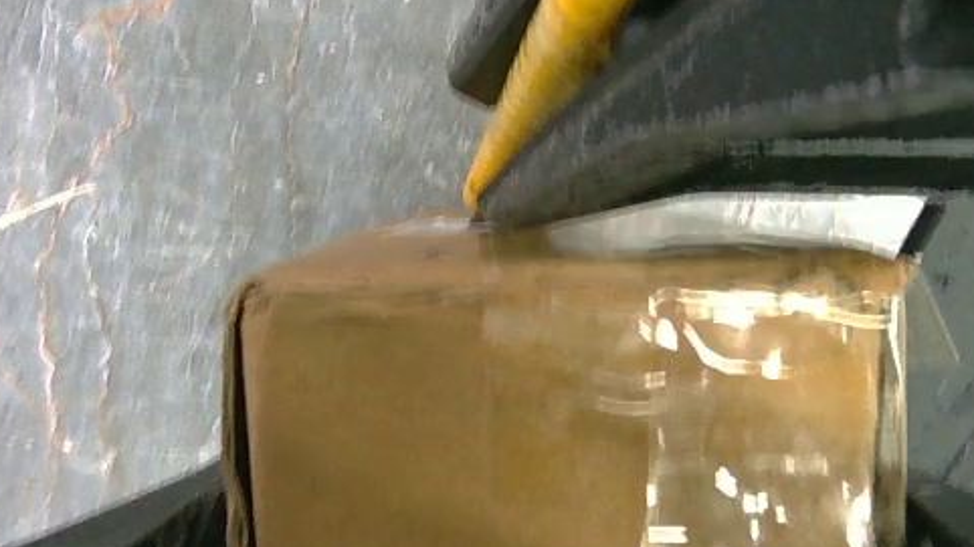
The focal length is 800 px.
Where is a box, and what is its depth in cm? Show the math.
Location: (566, 507)
Edge pixels: (231, 510), (902, 510)
Apparent size = 902 − 231 = 671 px
Physical size ≈ 7.0 cm
Depth = focal length × physical size / apparent size = 800 × 7.0 / 671 = 8.3 cm
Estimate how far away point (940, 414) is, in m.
0.33
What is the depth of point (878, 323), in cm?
8.0
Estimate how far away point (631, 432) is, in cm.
8.0
